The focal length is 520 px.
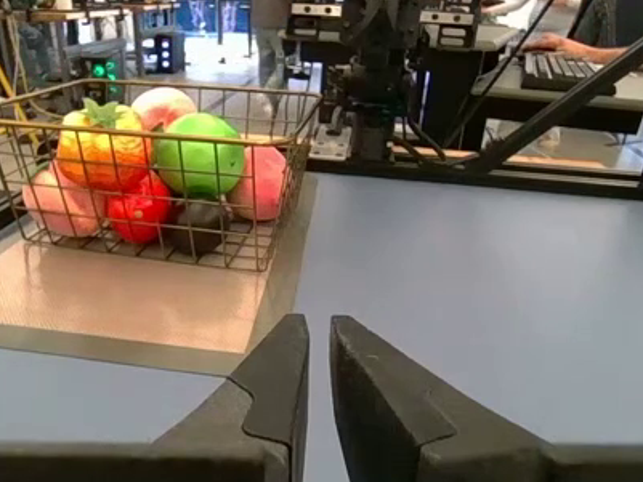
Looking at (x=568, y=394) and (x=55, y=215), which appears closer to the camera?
(x=568, y=394)

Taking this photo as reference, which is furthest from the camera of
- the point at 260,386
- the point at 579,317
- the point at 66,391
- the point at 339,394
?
the point at 579,317

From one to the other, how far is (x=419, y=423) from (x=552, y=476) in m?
0.029

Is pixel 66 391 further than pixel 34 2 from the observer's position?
No

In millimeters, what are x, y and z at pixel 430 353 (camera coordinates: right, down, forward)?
(76, 80, 375)

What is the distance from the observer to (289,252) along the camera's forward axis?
1.632 ft

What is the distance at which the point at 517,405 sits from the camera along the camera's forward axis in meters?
0.333

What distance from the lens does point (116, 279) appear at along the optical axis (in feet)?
1.397

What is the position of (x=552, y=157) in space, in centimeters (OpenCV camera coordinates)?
(34.8, -12.6, 83.2)

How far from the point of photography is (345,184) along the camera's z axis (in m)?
0.684

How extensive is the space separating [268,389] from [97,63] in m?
5.397

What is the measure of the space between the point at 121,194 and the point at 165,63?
198.22 inches

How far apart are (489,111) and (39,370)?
37.71 inches

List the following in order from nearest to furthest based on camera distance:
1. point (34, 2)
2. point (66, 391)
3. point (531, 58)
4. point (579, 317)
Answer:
point (66, 391) < point (579, 317) < point (531, 58) < point (34, 2)

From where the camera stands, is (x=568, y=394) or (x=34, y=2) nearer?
(x=568, y=394)

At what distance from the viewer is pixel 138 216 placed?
0.452m

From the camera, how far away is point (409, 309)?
424 millimetres

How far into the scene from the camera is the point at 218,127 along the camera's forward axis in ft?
1.581

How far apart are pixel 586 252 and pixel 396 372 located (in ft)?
1.759

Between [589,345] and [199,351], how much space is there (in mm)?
286

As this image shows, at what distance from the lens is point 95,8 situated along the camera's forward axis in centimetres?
442.2

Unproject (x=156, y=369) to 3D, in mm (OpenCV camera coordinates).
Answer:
(-109, 85, 331)

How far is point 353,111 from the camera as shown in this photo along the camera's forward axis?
0.712m
